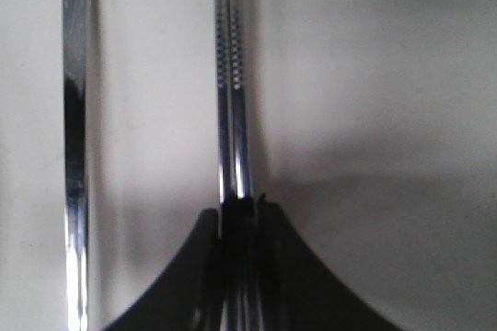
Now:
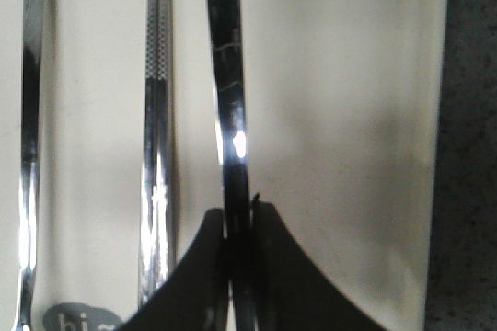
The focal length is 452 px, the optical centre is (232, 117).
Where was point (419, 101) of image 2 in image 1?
out of view
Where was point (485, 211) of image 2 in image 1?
out of view
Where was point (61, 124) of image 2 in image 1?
[109, 152]
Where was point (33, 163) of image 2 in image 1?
[80, 198]
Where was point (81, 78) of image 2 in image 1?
[131, 97]
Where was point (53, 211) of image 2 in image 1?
[104, 255]
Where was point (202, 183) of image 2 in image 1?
hidden
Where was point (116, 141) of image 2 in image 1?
[176, 167]
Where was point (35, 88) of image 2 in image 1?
[78, 111]
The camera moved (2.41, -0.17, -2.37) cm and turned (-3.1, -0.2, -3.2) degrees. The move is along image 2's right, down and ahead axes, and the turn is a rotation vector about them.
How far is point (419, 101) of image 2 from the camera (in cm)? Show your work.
Same point in image 1: out of view, so can't triangulate
Depth by eye ~ 14.1 cm
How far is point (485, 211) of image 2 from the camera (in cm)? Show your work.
Same point in image 1: out of view, so can't triangulate
Depth by eye ~ 14.3 cm
